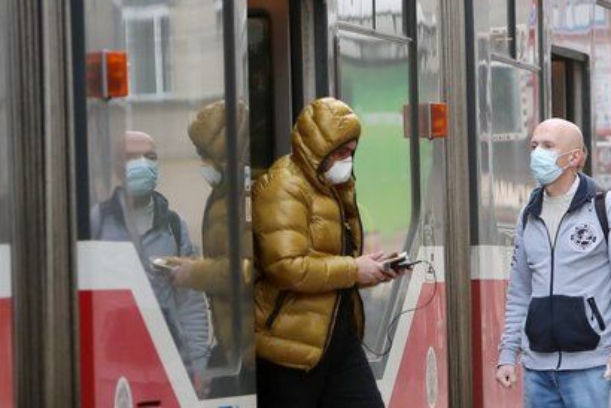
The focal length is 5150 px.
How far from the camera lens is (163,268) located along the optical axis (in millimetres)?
16157

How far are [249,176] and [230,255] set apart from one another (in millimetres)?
1042

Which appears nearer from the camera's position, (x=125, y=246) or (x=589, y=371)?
(x=125, y=246)

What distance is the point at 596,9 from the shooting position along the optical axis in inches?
1090

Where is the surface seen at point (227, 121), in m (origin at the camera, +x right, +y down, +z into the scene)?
(-0.26, -0.28, 17.30)

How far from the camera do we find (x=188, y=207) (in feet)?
54.7

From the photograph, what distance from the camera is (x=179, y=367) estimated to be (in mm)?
16306

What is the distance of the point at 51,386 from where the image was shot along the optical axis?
14.9 metres

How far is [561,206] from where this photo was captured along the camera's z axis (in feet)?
64.4

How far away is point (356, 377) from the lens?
730 inches

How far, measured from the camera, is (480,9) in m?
23.3

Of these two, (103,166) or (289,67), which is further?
(289,67)

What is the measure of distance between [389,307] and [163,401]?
4619mm

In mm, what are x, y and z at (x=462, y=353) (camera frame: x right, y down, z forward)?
(699, 666, 22903)

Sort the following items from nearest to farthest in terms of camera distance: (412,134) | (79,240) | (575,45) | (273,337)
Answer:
(79,240) → (273,337) → (412,134) → (575,45)

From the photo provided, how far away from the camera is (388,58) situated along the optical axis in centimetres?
2075

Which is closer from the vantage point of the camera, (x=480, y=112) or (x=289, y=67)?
(x=289, y=67)

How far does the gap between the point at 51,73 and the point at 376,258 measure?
3.33 meters

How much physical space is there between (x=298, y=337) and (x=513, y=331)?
6.66ft

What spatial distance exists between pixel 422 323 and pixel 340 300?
303 centimetres

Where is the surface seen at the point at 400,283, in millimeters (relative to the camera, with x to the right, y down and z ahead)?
(383, 323, 20870)

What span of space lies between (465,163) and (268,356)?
513 cm

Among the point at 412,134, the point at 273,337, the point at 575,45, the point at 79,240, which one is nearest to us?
the point at 79,240
